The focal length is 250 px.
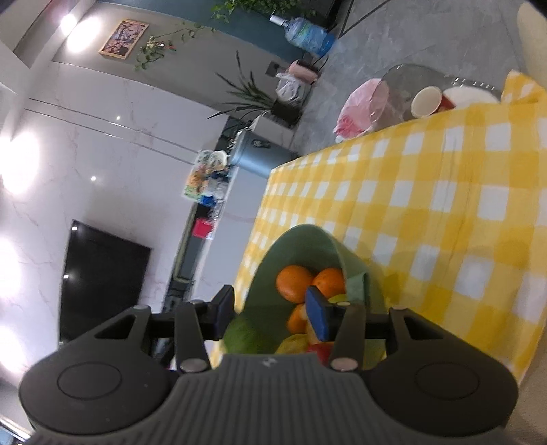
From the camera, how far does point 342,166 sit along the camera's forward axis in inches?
14.65

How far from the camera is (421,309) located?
0.182 metres

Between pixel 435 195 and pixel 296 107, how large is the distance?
6.326 ft

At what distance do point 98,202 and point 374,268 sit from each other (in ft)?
6.537

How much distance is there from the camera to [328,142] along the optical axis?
1359mm

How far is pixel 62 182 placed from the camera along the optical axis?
58.87 inches

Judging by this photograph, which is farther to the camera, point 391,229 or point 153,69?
point 153,69

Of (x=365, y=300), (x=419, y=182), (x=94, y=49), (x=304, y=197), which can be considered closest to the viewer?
(x=365, y=300)

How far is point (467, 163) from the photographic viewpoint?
17.4 centimetres

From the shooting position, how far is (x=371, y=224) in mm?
277

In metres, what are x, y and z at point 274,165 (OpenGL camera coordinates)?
(0.029, 0.410, -1.594)

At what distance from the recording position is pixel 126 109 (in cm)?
162.2

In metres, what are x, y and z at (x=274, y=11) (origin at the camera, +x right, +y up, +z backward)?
(0.049, 2.025, -1.727)

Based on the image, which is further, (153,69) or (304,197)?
(153,69)

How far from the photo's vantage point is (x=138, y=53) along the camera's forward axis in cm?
157.4

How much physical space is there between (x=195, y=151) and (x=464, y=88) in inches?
71.90

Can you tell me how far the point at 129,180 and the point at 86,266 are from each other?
739 mm

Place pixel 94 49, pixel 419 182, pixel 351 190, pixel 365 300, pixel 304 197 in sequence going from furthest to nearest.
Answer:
pixel 94 49, pixel 304 197, pixel 351 190, pixel 419 182, pixel 365 300

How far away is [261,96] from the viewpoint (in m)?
1.812

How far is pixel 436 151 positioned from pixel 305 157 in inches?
12.55

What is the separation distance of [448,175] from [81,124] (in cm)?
224.5

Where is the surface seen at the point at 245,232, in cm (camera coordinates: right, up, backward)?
(-16.5, -1.4, -180.1)

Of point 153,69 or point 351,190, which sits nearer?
point 351,190
